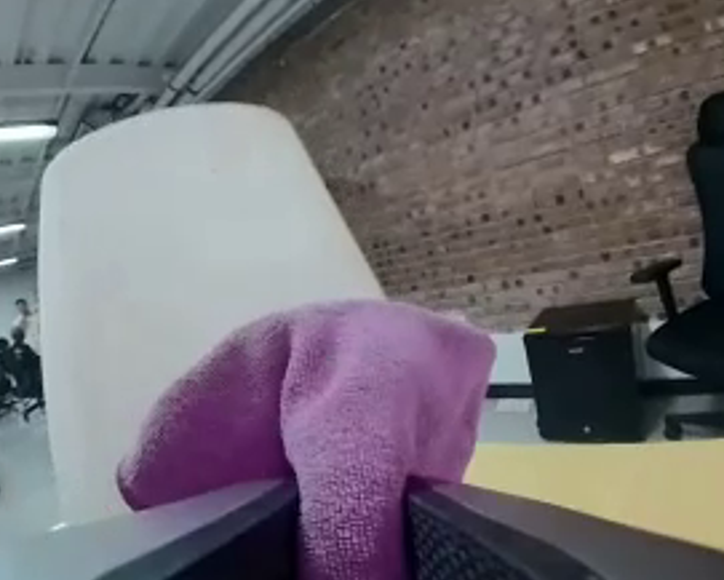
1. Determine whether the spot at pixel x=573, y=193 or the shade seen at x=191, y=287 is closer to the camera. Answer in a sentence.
For the spot at pixel x=573, y=193 versus the shade seen at x=191, y=287, closer to the camera is the shade seen at x=191, y=287.
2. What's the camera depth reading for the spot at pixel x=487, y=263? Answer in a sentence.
From where the picture was taken, the spot at pixel x=487, y=263 is about 201 cm away.
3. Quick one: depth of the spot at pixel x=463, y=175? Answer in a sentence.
The image puts the spot at pixel x=463, y=175 at a depth of 196 cm.
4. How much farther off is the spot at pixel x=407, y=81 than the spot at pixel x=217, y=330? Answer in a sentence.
The spot at pixel x=407, y=81 sits deeper in the scene than the spot at pixel x=217, y=330, by 185 cm.
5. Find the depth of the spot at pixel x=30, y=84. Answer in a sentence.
The spot at pixel x=30, y=84 lies at roughly 216 cm from the camera.
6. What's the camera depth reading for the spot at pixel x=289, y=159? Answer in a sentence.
Relative to the camera, the spot at pixel x=289, y=159 sits at a depth of 17 cm.
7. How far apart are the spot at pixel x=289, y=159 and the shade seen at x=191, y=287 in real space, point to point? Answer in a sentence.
Going straight from the spot at pixel x=289, y=159 to the shade seen at x=191, y=287 covers 7 cm.
